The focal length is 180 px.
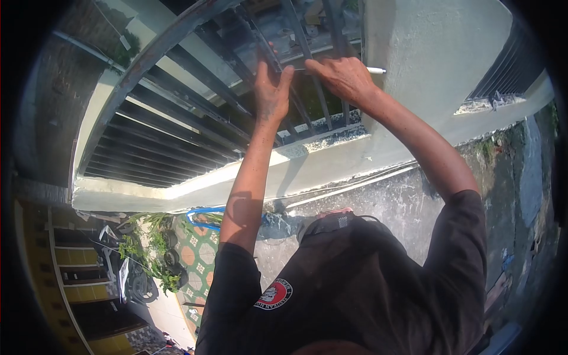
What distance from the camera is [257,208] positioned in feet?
1.166

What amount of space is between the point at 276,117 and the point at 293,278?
0.965 feet

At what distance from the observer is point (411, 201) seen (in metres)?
1.551

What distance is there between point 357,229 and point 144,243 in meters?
2.737

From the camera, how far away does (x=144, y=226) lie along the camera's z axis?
1946mm

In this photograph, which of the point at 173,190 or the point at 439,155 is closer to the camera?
the point at 439,155

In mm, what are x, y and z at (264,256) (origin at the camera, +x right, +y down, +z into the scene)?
(-279, 872, 1963)

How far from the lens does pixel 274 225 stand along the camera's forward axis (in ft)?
6.660

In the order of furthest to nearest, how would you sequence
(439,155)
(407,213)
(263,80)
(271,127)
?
(407,213) > (271,127) > (263,80) > (439,155)

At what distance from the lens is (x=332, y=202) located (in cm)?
181.4

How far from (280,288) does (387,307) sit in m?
0.174

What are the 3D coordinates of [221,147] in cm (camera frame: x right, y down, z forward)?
(-23.4, -11.4, 59.9)

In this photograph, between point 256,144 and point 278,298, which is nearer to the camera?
point 278,298

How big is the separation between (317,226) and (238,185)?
0.872ft

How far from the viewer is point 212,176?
0.791 m

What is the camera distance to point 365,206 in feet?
5.555

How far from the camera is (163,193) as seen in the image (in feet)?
2.807

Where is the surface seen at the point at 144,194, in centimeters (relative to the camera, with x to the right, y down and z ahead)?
(-74.6, 7.3, 71.9)

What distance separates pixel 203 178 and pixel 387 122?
31.39 inches

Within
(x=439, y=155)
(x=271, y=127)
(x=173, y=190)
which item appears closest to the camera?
(x=439, y=155)

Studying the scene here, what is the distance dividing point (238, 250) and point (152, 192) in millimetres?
802

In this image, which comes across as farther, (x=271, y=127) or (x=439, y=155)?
(x=271, y=127)

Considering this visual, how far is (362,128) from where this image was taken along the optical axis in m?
0.611
